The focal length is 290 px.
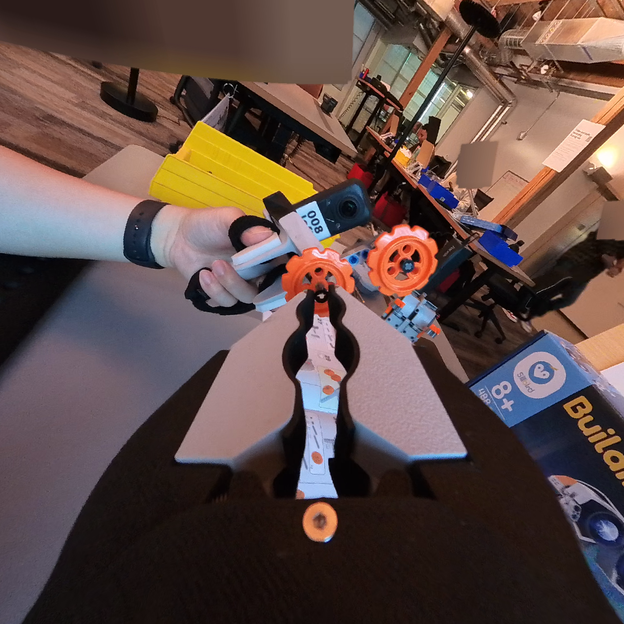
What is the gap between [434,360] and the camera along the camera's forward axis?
88 mm

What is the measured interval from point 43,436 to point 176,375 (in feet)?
0.344

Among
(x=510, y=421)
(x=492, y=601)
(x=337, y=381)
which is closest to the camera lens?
(x=492, y=601)

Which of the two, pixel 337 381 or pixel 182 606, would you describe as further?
pixel 337 381

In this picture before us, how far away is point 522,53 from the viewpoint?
4.878 m

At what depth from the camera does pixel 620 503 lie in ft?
0.643

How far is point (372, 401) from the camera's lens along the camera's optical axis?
76 mm

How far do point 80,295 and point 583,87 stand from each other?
23.142 ft

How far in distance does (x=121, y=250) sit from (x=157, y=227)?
44 millimetres

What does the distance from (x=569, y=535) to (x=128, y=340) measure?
1.138 feet

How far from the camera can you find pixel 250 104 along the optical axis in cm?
169.0

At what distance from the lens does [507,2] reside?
439.5cm

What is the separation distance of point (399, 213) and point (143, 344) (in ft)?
13.130

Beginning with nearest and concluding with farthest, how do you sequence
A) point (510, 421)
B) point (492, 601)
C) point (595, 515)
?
point (492, 601)
point (595, 515)
point (510, 421)

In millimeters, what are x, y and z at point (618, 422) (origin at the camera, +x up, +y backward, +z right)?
(-84, -211, 234)

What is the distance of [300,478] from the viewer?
0.949 ft

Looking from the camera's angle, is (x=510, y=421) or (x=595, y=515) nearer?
(x=595, y=515)

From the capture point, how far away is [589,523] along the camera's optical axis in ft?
0.676

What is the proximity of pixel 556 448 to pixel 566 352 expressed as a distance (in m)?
0.086

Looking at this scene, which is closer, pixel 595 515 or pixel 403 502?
pixel 403 502

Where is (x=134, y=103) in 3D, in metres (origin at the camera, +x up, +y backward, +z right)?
(1.572, -2.321, -1.330)

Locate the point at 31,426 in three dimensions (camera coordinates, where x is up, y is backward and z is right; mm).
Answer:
(-85, -225, -205)

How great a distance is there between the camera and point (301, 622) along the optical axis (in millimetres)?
39
